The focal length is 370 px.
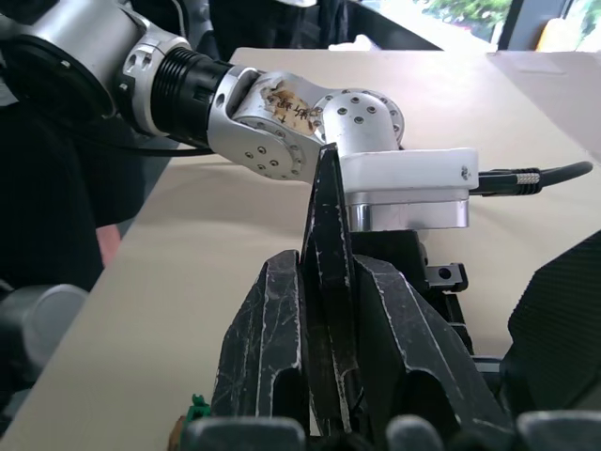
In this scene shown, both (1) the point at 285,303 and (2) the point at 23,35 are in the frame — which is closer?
(1) the point at 285,303

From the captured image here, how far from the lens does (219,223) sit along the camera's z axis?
26.6cm

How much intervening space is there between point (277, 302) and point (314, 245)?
1.9 centimetres

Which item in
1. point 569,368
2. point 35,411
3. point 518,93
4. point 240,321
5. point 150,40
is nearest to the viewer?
point 240,321

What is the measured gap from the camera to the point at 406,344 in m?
0.061

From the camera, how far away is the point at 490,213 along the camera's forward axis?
0.258 m

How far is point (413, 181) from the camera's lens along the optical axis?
0.122 m

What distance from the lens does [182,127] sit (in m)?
0.243

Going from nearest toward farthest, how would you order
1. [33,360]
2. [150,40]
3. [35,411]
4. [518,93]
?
[35,411] → [150,40] → [33,360] → [518,93]

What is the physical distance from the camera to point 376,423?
2.69 inches

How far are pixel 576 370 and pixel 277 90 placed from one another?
197mm

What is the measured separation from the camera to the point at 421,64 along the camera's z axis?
1.688 feet

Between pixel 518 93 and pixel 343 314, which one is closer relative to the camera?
pixel 343 314

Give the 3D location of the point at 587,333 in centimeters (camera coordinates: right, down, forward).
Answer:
(6.7, 2.6, 8.4)

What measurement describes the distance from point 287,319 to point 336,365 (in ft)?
0.096

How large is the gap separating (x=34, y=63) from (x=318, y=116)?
0.547 feet

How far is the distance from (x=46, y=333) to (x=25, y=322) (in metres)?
0.021

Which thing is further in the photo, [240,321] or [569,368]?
[569,368]

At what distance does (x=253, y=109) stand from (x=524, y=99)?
35.9 centimetres

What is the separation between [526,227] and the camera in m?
0.246

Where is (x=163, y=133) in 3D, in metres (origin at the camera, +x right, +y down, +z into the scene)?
(-0.098, -0.064, 0.259)

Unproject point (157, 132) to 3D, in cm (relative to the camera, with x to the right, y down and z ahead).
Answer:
(-10.2, -6.4, 25.6)

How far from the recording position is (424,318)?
0.220 ft
